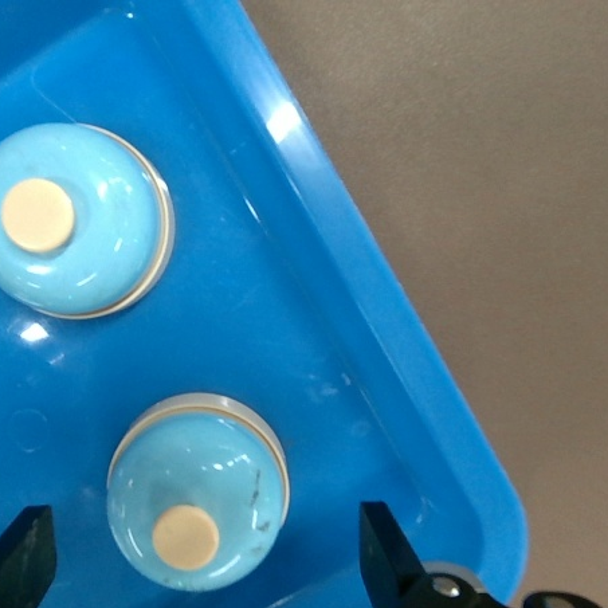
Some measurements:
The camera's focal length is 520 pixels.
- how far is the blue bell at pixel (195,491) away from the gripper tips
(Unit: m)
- 0.011 m
